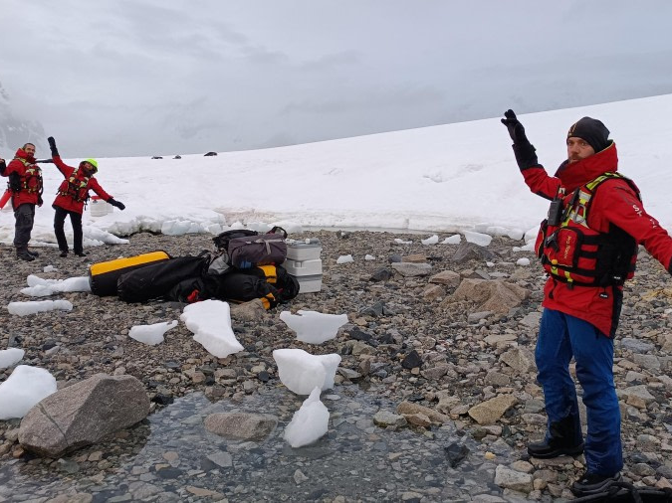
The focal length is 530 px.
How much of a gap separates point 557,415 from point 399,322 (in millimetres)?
2646

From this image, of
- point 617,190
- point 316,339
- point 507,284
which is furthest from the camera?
point 507,284

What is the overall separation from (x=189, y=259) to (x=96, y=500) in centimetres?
382

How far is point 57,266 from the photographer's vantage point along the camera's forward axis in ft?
28.1

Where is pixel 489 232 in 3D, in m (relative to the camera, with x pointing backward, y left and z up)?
(-12.36, -3.51, 0.44)

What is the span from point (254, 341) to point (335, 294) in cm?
201

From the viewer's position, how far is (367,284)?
7537mm

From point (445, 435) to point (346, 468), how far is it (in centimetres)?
81

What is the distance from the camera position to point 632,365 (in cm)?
468

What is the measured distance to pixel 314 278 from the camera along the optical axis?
688cm

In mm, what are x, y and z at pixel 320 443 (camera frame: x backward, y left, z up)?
(-3538, 109, -1288)

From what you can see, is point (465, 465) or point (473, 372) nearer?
point (465, 465)

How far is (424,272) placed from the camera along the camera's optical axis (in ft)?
25.7

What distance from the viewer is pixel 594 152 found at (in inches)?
116

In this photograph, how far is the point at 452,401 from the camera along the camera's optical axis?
4.09m

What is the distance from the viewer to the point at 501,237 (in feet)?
38.9

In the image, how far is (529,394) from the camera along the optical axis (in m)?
4.16

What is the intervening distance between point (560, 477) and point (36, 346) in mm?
4438

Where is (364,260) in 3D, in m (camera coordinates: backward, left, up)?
(-9.28, -0.50, -0.17)

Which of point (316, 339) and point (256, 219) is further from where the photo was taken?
point (256, 219)

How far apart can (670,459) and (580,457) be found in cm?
53

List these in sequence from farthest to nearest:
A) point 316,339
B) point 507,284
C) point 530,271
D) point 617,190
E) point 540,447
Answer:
1. point 530,271
2. point 507,284
3. point 316,339
4. point 540,447
5. point 617,190

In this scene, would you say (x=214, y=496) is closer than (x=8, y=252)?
Yes
